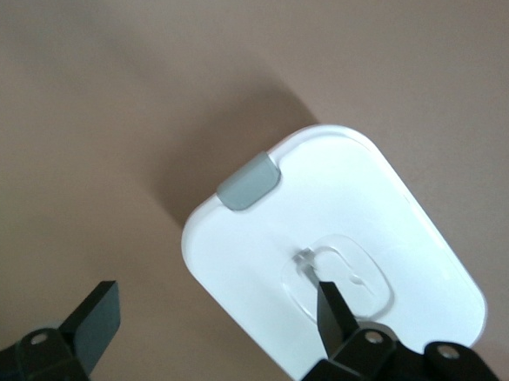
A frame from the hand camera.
<question>Does moving the closed white lid a short way to the left in the image take it farther from the grey clip?</question>
<answer>no</answer>
<question>A card covers exactly one half of the image, right or left. Which half must it be if the closed white lid is showing?</question>
<answer>left</answer>
